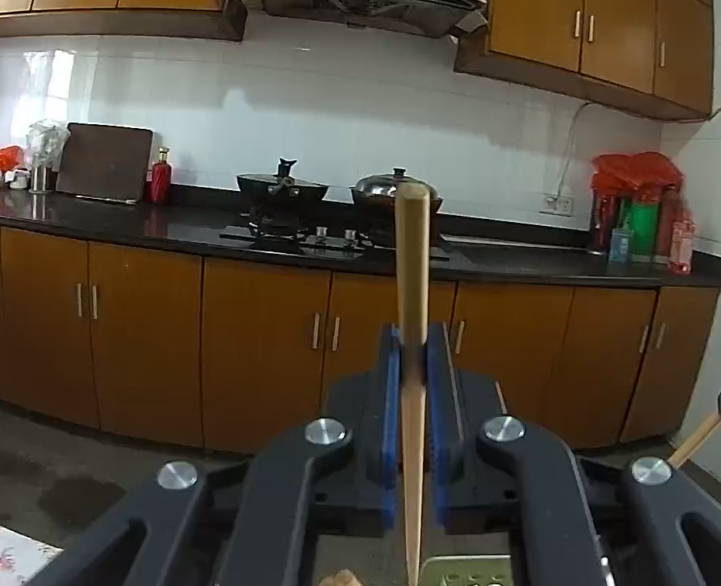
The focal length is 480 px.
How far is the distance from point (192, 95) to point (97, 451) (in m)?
1.41

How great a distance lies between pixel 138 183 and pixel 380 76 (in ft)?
3.55

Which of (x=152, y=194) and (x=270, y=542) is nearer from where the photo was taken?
(x=270, y=542)

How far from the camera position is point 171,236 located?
1370mm

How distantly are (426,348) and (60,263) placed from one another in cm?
153.9

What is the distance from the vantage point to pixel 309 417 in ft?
4.97

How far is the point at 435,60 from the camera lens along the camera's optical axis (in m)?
1.80

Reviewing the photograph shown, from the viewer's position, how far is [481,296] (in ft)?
4.78

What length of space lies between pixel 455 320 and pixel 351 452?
1.42 m

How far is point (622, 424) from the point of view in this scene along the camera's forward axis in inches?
66.02

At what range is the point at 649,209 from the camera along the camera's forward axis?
1.79 m

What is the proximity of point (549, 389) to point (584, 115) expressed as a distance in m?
1.26

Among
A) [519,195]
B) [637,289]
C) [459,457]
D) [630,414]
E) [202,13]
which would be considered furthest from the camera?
[519,195]

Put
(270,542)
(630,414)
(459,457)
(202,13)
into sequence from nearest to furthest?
1. (270,542)
2. (459,457)
3. (202,13)
4. (630,414)

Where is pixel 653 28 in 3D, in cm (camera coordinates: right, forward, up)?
(119.8, 146.0, 105.8)

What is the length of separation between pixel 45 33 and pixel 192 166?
0.99 metres

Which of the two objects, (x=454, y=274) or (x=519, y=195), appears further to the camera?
(x=519, y=195)

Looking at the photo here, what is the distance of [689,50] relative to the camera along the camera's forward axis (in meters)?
1.50

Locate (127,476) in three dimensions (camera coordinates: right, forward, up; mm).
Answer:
(-768, 1356, -623)

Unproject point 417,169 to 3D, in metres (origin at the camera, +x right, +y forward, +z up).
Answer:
(0.234, 1.909, 0.507)

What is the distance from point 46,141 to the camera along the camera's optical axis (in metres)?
1.63

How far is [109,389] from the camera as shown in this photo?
1.43 metres

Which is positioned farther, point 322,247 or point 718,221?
point 718,221
